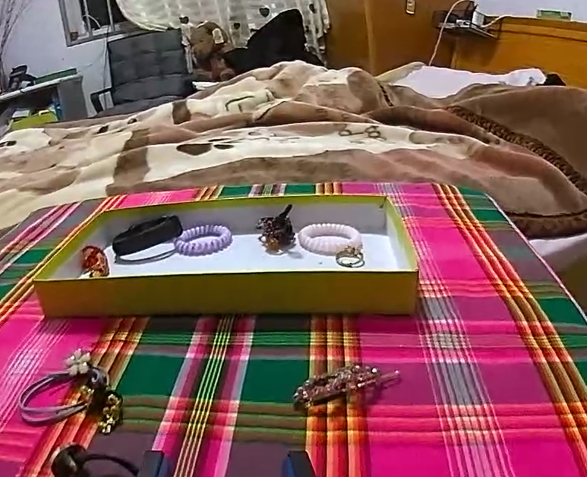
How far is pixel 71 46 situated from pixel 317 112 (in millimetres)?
2044

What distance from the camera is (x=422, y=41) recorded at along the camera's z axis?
201.3cm

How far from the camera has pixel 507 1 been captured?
1.681 meters

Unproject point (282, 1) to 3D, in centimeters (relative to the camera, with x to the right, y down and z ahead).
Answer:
(-1.1, -145.4, 258.4)

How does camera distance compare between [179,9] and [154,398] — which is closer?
[154,398]

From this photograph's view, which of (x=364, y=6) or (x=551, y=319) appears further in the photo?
(x=364, y=6)

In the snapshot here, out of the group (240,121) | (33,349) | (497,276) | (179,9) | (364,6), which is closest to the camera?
(33,349)

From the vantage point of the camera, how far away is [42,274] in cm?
32.5

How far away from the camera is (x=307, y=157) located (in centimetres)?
88.0

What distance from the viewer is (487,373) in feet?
0.826

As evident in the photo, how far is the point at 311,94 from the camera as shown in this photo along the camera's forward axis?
4.581 feet

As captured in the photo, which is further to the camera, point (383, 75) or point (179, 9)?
point (179, 9)

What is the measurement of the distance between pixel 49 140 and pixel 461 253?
144.3cm

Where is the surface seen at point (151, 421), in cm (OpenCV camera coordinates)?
(-7.4, 9.5, 22.3)

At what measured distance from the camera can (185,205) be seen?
444 millimetres

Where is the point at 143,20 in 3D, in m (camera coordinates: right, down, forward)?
(-0.800, -1.316, 2.432)

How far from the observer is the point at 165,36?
246.0 centimetres

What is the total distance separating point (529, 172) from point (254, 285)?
0.697 meters

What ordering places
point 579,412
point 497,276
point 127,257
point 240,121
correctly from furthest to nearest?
point 240,121, point 127,257, point 497,276, point 579,412

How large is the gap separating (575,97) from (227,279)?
890 mm

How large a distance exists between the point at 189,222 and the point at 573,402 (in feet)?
1.179

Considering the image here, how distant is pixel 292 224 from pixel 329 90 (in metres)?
1.083

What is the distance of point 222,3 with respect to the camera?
2533 millimetres
